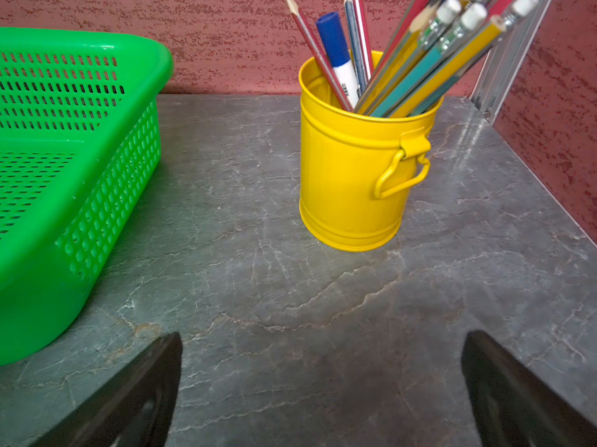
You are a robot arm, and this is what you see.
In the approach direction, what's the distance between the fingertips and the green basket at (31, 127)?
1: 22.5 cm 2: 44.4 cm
1
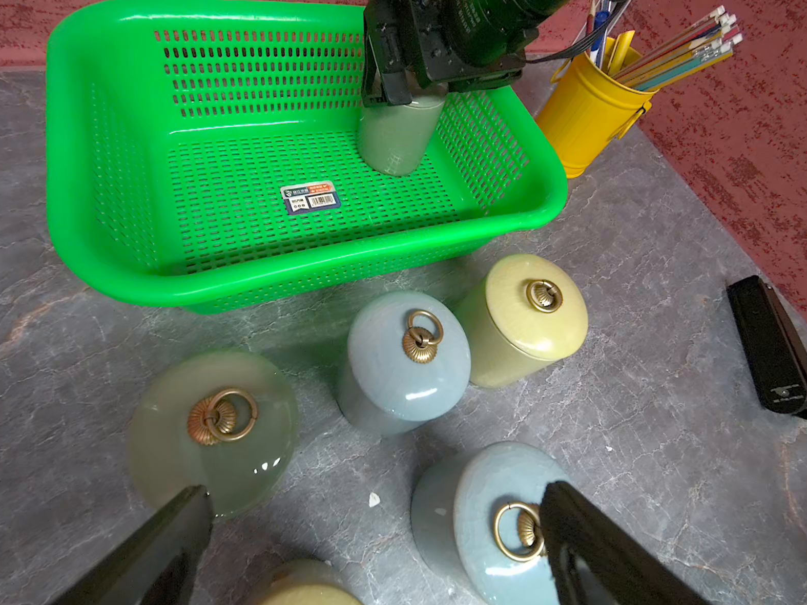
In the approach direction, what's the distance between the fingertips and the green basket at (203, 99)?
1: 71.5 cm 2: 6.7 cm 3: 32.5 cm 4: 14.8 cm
3
